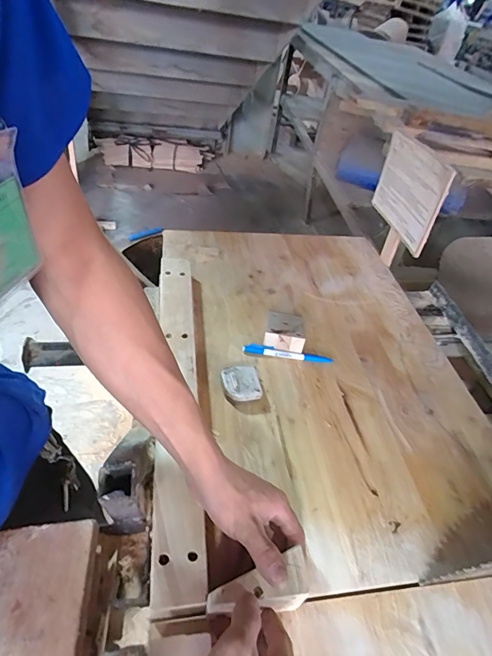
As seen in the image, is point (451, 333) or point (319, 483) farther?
point (451, 333)

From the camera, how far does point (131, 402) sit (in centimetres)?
36.0

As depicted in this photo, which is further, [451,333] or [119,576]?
[451,333]

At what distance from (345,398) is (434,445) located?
128 millimetres

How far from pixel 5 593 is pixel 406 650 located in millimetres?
355

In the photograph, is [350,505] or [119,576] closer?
[119,576]

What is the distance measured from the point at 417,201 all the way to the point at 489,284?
0.760 metres

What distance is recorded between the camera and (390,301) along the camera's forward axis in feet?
2.458

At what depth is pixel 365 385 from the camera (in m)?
0.587

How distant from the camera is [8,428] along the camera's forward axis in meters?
0.364

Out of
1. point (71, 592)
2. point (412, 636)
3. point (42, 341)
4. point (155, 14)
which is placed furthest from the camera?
point (155, 14)

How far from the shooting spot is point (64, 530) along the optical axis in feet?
1.199

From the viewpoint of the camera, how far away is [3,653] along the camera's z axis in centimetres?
30.2

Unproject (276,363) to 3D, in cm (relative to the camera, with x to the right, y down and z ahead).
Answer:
(4.6, 5.4, 59.9)

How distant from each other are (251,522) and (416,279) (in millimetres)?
1422

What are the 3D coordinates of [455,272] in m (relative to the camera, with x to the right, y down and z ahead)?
(0.753, -0.198, 1.424)

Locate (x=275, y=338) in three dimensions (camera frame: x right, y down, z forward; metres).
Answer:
(0.044, 0.016, 0.597)

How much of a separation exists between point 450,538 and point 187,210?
8.045 ft

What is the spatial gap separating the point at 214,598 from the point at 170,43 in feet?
6.269

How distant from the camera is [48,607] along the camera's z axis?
0.324 m

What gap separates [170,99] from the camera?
2.121 metres

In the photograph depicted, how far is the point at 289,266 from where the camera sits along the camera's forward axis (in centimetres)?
78.7

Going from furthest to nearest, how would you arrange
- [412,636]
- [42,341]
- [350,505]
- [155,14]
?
1. [155,14]
2. [42,341]
3. [350,505]
4. [412,636]
